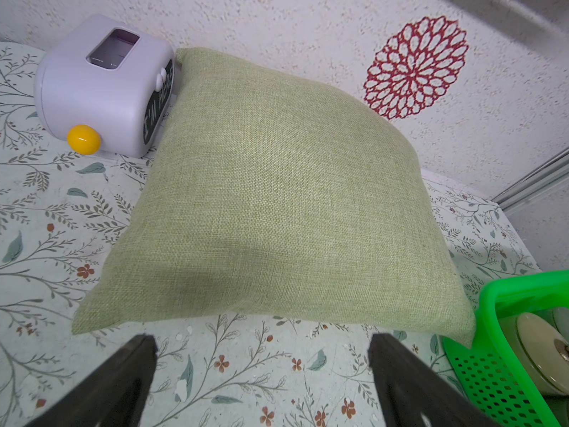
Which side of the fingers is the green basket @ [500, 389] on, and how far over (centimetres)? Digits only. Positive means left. -24.6
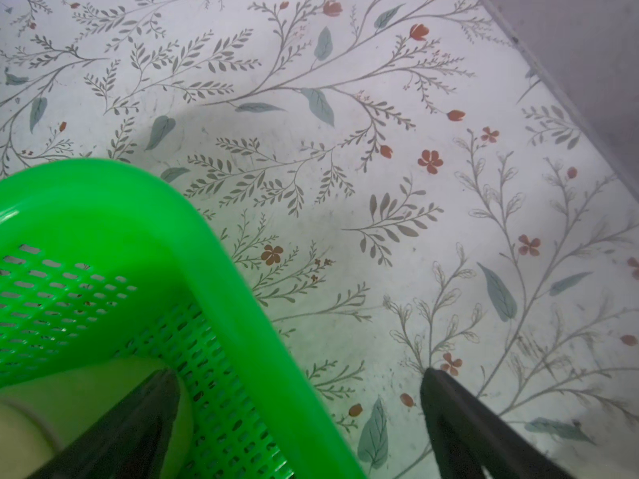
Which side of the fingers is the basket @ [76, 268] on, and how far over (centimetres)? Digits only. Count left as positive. +10.6
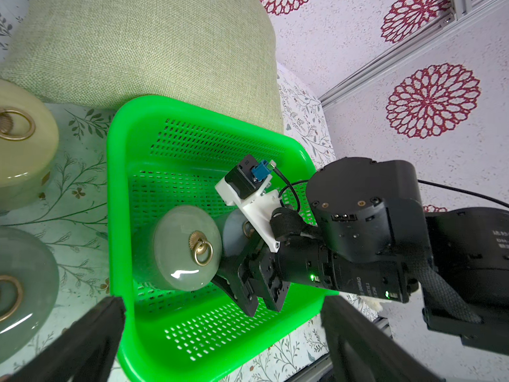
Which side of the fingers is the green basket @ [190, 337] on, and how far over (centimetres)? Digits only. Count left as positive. +4.1
